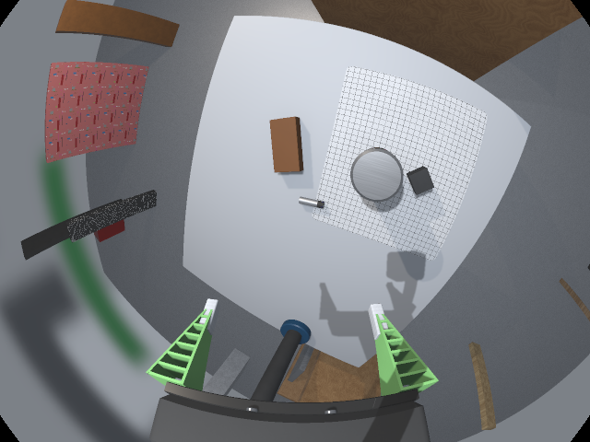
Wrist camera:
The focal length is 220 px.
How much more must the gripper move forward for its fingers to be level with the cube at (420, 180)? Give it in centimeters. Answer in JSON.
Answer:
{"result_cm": 22.8}
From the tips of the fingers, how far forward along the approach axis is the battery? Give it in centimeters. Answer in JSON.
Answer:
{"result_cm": 29.8}
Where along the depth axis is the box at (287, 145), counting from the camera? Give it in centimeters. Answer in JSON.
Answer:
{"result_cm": 39.4}
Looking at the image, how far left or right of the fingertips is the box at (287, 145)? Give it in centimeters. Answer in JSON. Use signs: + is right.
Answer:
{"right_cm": -2.1}
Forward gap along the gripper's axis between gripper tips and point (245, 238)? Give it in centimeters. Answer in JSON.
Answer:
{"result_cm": 34.7}
